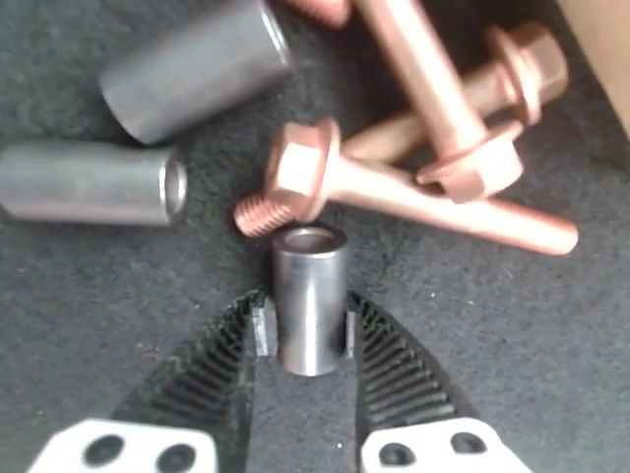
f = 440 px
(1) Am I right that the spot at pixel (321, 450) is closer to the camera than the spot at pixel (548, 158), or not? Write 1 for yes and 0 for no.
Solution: 0
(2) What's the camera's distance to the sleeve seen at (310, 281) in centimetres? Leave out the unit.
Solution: 10.6
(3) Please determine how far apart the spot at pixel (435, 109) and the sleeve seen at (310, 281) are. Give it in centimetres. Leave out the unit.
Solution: 4.7
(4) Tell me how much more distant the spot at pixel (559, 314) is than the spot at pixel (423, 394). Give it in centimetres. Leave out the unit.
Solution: 3.4
